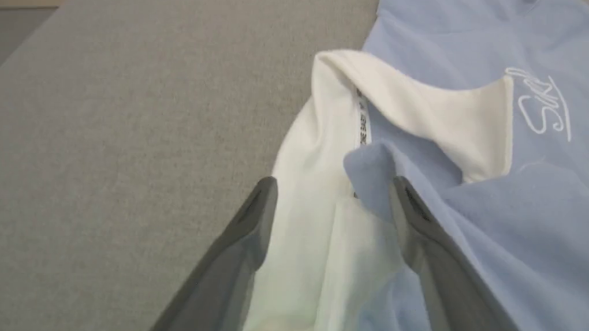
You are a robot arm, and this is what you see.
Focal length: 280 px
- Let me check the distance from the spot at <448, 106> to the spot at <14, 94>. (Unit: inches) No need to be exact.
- 13 in
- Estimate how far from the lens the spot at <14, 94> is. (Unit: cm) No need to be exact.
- 25 cm
